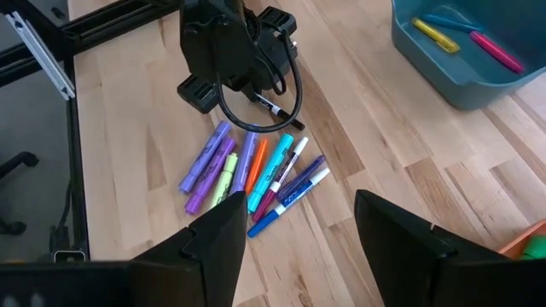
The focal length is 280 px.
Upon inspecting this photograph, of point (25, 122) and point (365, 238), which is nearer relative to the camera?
point (365, 238)

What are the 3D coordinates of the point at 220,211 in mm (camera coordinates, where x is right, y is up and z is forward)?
(-18, -18, 85)

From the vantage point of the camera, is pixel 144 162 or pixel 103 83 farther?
pixel 103 83

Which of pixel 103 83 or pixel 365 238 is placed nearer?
pixel 365 238

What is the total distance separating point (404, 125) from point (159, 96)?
0.402 m

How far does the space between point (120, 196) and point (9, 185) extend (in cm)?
168.7

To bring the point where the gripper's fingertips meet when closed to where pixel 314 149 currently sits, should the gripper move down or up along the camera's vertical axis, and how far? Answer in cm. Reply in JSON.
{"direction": "up", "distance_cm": 2.5}

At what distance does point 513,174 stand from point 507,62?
0.539 feet

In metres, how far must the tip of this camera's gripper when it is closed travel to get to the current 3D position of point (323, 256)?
0.258

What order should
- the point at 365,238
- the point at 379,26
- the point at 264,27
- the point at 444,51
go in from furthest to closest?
the point at 379,26 > the point at 444,51 > the point at 264,27 > the point at 365,238

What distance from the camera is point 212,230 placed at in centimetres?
7.2

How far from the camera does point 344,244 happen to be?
341 millimetres

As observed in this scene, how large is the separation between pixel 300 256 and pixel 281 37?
0.268 meters

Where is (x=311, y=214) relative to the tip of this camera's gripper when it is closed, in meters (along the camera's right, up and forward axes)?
(0.033, -0.060, 0.252)

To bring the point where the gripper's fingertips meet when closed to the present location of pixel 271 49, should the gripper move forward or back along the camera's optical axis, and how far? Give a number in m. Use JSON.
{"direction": "forward", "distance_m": 0.213}

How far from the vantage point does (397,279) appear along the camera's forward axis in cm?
7.6

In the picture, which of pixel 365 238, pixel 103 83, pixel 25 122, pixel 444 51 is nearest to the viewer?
pixel 365 238

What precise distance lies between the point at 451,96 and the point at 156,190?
0.439 metres

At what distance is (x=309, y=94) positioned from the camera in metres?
0.432

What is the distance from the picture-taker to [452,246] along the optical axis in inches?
2.47

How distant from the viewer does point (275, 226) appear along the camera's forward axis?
363 mm

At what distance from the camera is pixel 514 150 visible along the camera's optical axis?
1.142 ft

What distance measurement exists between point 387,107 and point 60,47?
0.618 meters

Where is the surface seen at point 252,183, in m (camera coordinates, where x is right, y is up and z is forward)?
(-0.036, -0.041, 0.383)

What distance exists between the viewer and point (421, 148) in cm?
37.0

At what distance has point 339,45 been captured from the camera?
45.8 centimetres

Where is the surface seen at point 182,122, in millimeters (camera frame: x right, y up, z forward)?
(-157, 52, 452)
